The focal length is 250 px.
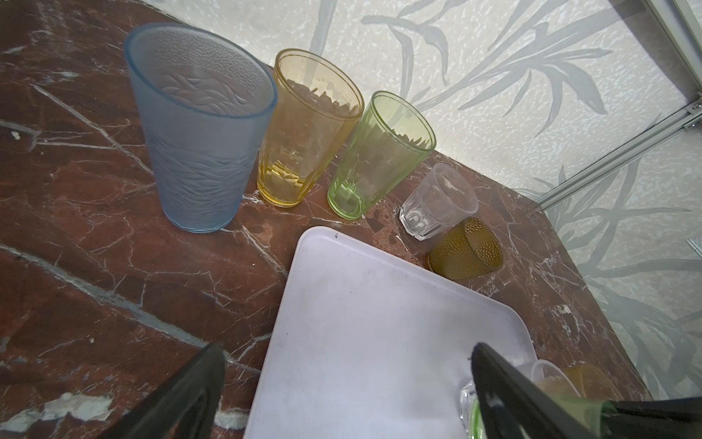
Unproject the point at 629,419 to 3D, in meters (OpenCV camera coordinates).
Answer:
(0.176, 0.118, 0.155)

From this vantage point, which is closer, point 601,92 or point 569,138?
point 601,92

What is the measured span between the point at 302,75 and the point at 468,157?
0.573m

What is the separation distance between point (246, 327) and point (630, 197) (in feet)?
3.073

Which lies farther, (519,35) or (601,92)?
(601,92)

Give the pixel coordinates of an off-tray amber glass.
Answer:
(467, 251)

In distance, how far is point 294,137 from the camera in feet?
0.706

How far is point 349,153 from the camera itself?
27.9 centimetres

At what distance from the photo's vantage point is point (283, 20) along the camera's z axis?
16.92 inches

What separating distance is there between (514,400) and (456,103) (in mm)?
600

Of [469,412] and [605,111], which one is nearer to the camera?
[469,412]

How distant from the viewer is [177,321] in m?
0.195

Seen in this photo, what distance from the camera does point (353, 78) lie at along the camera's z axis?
50.6cm

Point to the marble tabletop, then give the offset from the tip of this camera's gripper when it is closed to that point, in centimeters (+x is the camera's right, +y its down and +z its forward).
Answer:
(95, 266), offset (-19.5, -1.6, 9.3)

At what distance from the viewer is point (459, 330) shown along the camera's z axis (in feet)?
1.087

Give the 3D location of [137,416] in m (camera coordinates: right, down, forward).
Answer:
(-0.054, 0.047, 0.063)

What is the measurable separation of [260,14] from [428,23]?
29.6cm

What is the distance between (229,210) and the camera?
23.0cm

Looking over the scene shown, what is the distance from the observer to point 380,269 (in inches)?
12.54
